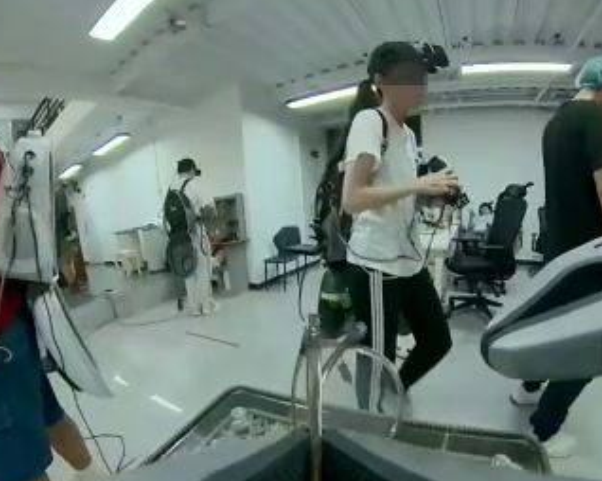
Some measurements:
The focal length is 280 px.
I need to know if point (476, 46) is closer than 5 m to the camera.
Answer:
yep
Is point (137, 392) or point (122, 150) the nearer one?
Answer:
point (137, 392)
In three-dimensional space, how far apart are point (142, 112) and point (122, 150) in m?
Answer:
approx. 1.16 m
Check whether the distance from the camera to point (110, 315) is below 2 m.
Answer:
nope
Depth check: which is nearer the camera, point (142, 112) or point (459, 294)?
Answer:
point (459, 294)
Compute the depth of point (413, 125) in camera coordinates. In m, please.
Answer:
approx. 4.50 m
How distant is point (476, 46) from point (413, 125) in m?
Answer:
approx. 1.87 m
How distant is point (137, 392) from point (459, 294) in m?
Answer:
approx. 2.96 m
